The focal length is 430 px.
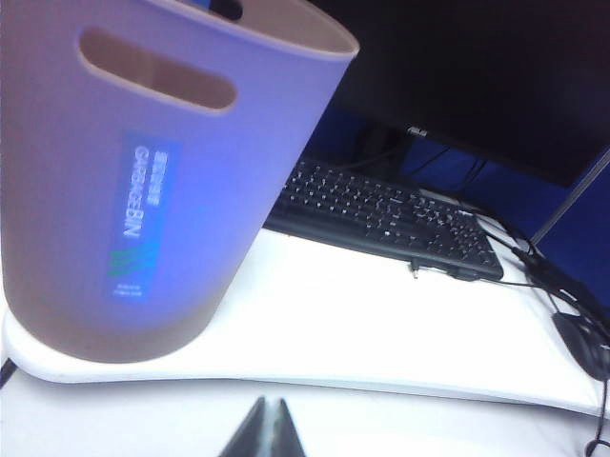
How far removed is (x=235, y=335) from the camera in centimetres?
36.9

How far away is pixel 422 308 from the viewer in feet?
1.67

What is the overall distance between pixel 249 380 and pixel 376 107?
376 millimetres

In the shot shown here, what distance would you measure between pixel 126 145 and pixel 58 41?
0.158 ft

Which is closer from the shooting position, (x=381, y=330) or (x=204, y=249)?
(x=204, y=249)

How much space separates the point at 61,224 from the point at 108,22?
11.8 centimetres

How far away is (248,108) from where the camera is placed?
0.20m

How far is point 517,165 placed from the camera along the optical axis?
0.68 m

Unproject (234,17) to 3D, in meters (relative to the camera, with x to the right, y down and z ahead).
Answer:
(-0.061, -0.166, 0.340)

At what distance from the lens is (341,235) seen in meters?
0.53

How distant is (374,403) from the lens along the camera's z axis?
0.44m

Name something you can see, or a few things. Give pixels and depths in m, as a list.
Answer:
- can [143,190]: 0.218 m
- keyboard [380,214]: 0.592 m

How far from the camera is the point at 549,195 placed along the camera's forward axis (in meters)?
0.92

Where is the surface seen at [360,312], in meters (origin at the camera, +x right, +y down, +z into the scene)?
(0.051, 0.089, 0.460)

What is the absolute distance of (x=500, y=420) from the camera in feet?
1.62

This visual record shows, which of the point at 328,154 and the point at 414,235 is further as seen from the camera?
the point at 328,154

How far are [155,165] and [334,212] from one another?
14.15 inches

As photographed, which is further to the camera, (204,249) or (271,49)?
(204,249)
